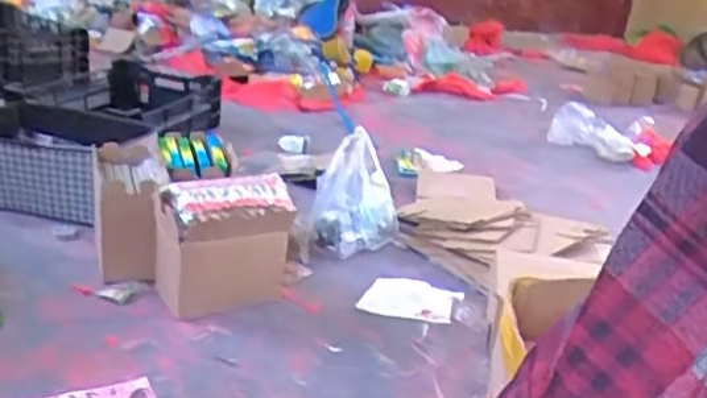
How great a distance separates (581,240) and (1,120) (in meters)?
1.602

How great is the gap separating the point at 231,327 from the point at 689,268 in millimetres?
1301

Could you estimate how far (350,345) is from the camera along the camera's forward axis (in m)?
1.470

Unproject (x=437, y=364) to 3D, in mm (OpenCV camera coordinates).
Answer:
(158, 313, 1427)

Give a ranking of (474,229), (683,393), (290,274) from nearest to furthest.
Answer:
(683,393) → (290,274) → (474,229)

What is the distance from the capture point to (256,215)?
1.437 meters

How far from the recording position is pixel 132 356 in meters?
1.338

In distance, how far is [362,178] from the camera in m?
1.858

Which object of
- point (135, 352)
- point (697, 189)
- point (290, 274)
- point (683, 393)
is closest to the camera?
point (683, 393)

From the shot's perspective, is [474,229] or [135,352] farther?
[474,229]

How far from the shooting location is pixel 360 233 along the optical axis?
1852 millimetres

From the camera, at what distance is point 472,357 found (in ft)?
4.790

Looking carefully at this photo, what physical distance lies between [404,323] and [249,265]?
33.8cm

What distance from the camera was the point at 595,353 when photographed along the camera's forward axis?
24.6 cm

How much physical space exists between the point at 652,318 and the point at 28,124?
7.366 feet

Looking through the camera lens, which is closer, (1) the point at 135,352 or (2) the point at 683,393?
(2) the point at 683,393

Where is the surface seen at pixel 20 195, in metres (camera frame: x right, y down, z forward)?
(-0.812, -0.008, 1.839)

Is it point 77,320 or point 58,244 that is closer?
point 77,320

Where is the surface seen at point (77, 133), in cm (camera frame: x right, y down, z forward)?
(-83.6, -19.7, 228.1)

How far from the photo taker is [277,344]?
1.445 meters

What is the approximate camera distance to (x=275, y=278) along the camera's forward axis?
1.616 m

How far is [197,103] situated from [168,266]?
1081mm

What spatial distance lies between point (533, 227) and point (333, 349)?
0.726 metres
